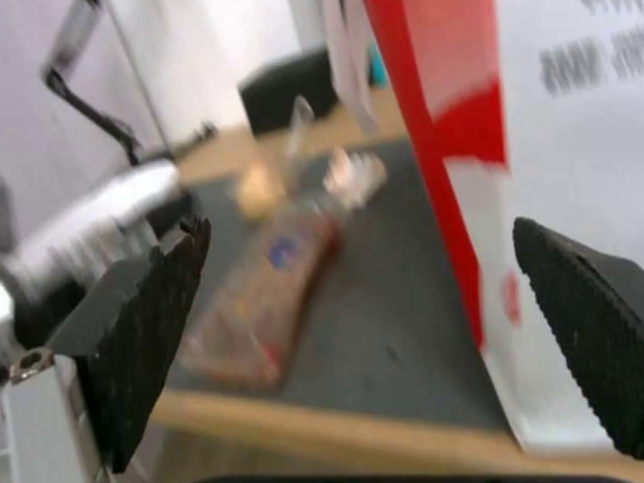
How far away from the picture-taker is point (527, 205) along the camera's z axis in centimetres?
19.1

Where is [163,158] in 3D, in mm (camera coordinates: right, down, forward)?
(-408, -160, 978)

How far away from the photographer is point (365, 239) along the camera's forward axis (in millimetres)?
418

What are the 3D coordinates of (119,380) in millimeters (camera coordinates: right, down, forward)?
(-42, 21, 79)

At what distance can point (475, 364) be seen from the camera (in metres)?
0.267

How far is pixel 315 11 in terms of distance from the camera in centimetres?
94.2

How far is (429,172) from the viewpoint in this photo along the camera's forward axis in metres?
0.226

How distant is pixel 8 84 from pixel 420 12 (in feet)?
4.398

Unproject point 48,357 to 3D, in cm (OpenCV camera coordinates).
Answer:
(-5.2, 1.6, 7.3)

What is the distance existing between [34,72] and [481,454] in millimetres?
1432

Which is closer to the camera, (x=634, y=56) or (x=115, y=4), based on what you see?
(x=634, y=56)

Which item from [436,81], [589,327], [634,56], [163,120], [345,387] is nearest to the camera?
[589,327]

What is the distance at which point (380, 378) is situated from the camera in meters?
0.290

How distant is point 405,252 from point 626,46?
0.798 ft

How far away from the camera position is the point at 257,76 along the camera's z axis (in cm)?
84.7

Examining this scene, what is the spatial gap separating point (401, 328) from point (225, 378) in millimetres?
161

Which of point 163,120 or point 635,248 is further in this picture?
point 163,120

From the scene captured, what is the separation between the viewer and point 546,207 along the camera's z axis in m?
0.187

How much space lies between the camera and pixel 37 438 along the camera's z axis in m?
0.063

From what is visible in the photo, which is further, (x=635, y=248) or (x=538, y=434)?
(x=538, y=434)

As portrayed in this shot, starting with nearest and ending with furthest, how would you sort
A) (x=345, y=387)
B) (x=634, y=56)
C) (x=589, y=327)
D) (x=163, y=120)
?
(x=589, y=327)
(x=634, y=56)
(x=345, y=387)
(x=163, y=120)

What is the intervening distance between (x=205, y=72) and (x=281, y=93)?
33.1cm

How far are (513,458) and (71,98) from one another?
1.110m
